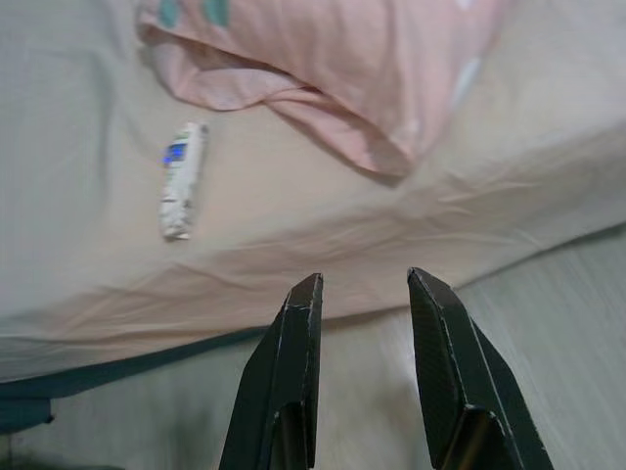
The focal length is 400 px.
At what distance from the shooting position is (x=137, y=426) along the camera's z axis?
83.1 cm

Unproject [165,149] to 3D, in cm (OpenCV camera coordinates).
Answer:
(-16.6, -9.5, 44.4)

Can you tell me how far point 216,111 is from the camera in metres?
0.462

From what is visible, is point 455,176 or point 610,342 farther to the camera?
point 610,342

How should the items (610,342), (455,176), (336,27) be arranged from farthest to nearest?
(610,342) > (455,176) > (336,27)

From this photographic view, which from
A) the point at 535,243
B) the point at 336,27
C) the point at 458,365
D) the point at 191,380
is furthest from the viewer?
the point at 191,380

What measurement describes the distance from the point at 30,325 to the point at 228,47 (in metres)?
0.369

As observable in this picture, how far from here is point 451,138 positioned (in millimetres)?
410

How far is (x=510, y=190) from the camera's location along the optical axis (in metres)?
0.455

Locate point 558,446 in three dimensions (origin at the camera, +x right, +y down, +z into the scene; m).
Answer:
(0.383, 0.334, 0.636)

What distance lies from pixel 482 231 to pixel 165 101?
419 millimetres

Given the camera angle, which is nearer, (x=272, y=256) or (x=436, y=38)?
(x=436, y=38)

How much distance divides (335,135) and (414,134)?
0.085 meters

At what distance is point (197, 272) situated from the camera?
0.449 metres

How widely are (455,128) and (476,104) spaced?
3.6 centimetres

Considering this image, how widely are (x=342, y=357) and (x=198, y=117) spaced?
495mm

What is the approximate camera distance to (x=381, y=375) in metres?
0.719

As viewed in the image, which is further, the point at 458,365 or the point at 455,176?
the point at 455,176

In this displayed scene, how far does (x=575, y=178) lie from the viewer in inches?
18.67

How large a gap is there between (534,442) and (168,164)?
0.424 m

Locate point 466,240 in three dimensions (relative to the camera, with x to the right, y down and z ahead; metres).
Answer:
(0.193, 0.006, 0.518)

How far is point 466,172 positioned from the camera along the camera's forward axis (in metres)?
0.435

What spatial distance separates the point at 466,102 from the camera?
406 mm
